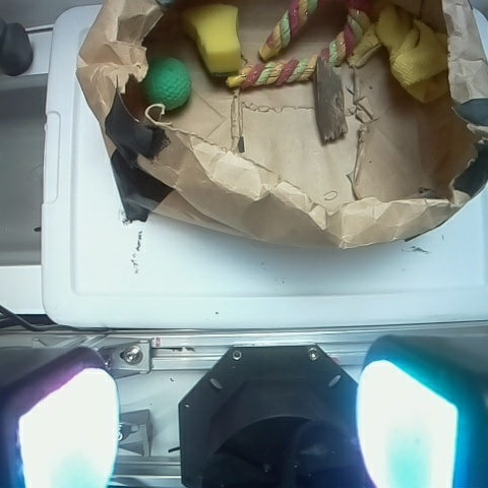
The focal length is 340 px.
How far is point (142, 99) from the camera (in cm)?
27.1
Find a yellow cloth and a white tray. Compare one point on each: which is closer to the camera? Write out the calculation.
Yellow cloth: pixel (418, 50), depth ≈ 23.6 cm
White tray: pixel (163, 273), depth ≈ 28.5 cm
Comparison: 23.6 < 28.5
Closer to the camera: yellow cloth
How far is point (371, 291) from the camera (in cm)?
27.8
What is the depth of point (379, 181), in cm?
28.4
